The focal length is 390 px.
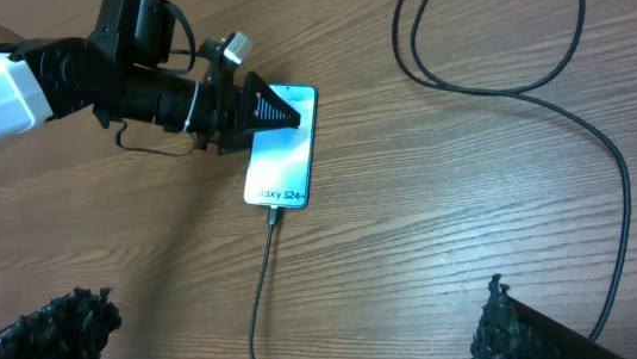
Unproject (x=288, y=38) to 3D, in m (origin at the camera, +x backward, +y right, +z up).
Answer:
(-0.544, -0.043, 0.200)

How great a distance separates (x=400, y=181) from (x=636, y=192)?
0.652 ft

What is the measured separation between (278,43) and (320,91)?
115 mm

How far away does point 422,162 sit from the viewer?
0.421 meters

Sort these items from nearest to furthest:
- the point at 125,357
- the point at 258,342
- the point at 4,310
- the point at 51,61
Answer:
the point at 51,61 < the point at 258,342 < the point at 125,357 < the point at 4,310

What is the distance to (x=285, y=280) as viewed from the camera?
45.5cm

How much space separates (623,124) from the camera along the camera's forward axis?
354 millimetres

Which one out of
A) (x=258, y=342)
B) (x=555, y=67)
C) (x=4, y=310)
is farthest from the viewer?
(x=4, y=310)

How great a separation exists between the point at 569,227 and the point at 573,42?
18.0 centimetres

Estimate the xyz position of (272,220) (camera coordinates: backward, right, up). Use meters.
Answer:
(-0.468, -0.057, -0.049)

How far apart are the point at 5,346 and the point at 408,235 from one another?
0.376 meters

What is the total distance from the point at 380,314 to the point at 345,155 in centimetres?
17.9

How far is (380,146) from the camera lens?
17.53 inches

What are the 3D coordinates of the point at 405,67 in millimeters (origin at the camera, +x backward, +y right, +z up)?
(-454, 101, 131)

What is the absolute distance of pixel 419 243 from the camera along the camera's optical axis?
0.401 m

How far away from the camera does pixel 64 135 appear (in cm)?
73.1

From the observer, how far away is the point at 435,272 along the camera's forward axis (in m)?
0.389

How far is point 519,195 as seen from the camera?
1.227 ft

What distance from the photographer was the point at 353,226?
0.436 metres

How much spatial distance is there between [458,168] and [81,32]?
831mm

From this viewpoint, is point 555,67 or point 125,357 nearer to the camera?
point 555,67

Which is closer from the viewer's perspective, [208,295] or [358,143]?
[358,143]
